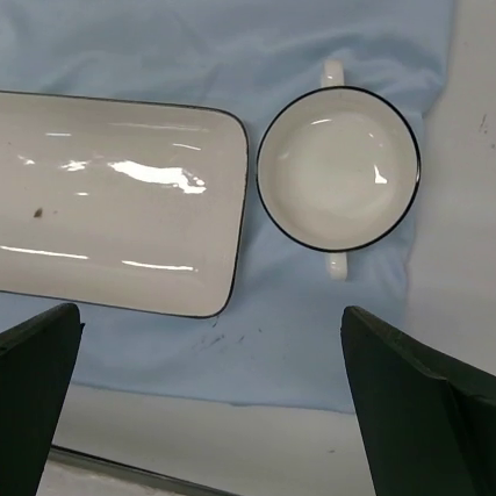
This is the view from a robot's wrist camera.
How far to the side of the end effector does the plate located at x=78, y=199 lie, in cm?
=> Left 11.3 centimeters.
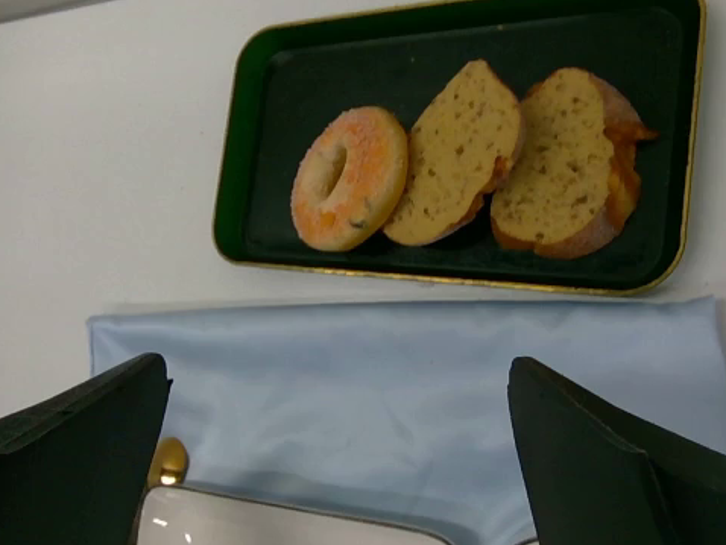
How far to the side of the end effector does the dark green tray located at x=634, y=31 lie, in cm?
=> Right 16.6 centimeters.
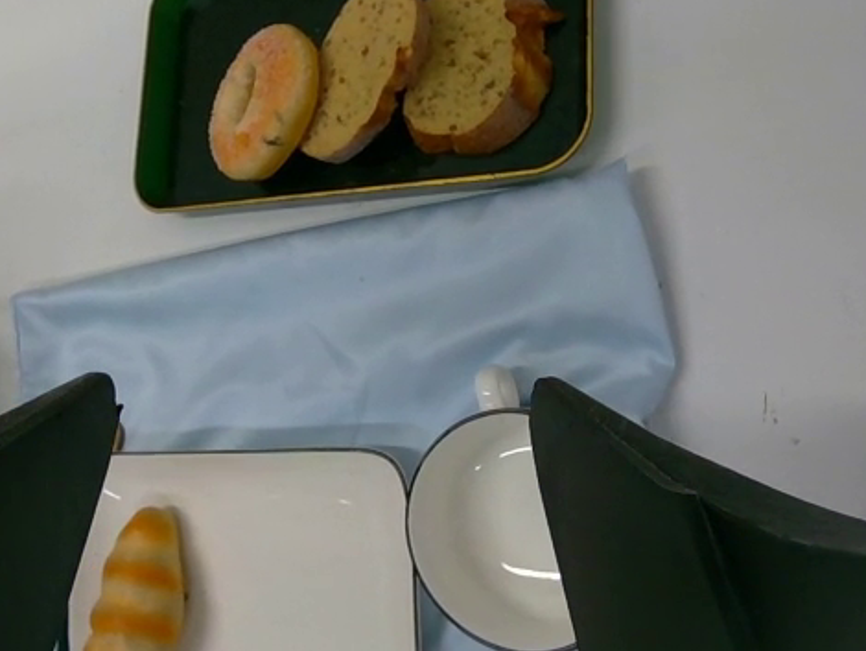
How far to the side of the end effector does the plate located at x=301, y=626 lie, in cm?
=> Left 2.1 centimeters.
